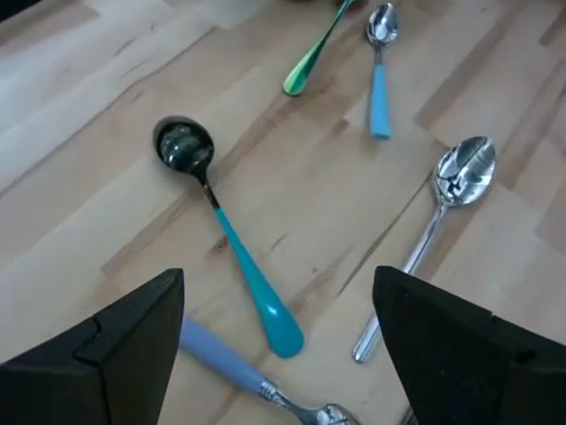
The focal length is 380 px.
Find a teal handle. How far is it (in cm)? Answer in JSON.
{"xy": [284, 335], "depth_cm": 24.5}
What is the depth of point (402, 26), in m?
0.374
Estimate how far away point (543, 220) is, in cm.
30.3
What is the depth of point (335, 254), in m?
0.274
